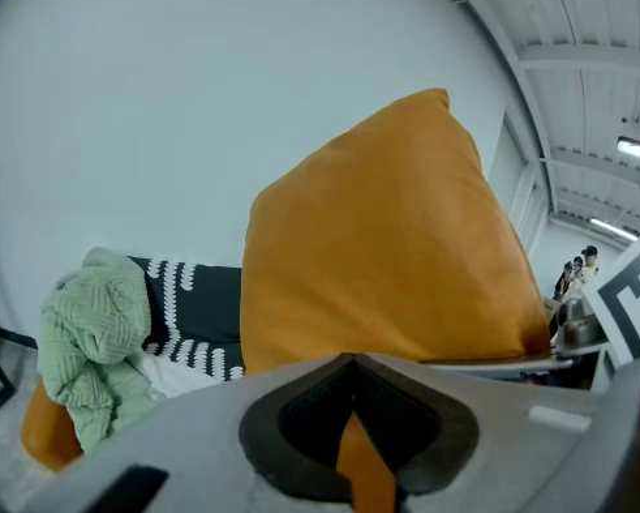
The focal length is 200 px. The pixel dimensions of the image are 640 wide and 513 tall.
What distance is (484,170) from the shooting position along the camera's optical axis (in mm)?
1212

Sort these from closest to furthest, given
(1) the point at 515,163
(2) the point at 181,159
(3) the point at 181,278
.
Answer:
1. (2) the point at 181,159
2. (3) the point at 181,278
3. (1) the point at 515,163

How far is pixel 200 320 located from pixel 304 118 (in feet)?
2.902

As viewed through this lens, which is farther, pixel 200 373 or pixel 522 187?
pixel 522 187

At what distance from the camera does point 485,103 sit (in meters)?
0.966

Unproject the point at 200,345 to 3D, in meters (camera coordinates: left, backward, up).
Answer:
(0.499, -0.724, -0.354)

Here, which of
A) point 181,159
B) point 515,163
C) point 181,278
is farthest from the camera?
point 515,163

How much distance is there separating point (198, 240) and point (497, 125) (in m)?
2.267

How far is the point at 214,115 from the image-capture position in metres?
0.571

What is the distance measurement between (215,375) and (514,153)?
3.513 m

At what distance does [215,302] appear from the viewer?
759 millimetres

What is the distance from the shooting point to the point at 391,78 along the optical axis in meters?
0.714

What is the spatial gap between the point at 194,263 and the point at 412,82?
1320mm

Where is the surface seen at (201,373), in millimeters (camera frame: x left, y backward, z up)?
(425, -591, -400)

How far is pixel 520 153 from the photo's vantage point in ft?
5.633

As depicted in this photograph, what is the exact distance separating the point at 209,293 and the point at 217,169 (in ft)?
1.526

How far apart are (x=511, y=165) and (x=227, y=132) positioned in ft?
10.046

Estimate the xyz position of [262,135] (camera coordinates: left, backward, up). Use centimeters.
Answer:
(22.0, -65.8, 43.9)

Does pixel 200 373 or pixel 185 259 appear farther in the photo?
pixel 185 259

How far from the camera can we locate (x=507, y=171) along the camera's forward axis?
167.9 cm

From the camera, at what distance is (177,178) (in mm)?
605

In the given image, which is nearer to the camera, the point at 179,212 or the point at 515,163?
the point at 179,212

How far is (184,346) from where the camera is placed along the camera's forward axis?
0.691 m
